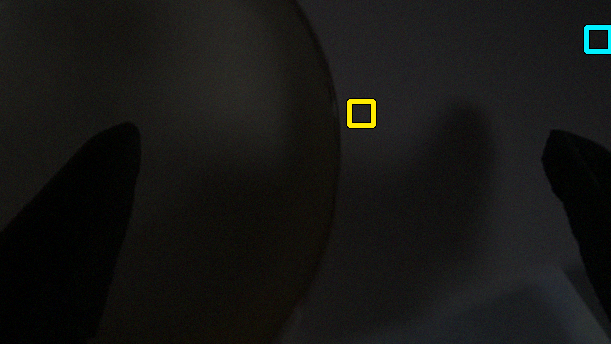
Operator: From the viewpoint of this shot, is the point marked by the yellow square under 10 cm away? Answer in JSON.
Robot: {"estimate": false}
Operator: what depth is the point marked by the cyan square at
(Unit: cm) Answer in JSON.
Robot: {"estimate_cm": 19.3}
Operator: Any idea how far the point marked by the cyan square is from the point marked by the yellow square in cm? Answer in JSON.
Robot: {"estimate_cm": 8.9}
